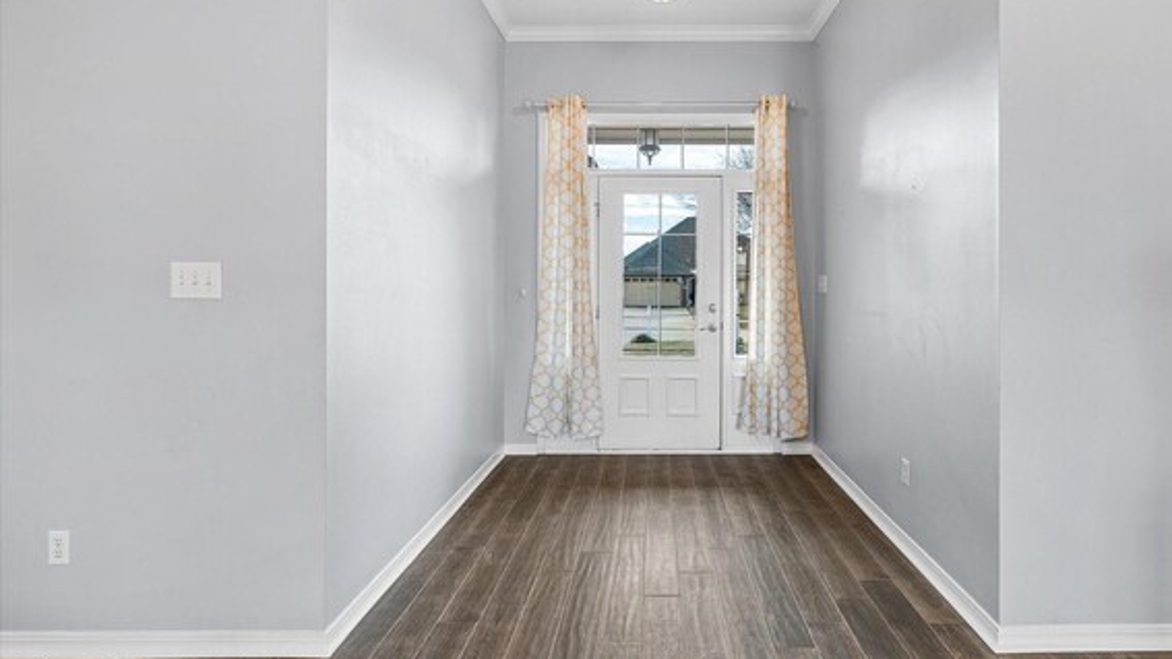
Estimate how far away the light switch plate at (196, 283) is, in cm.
228.9
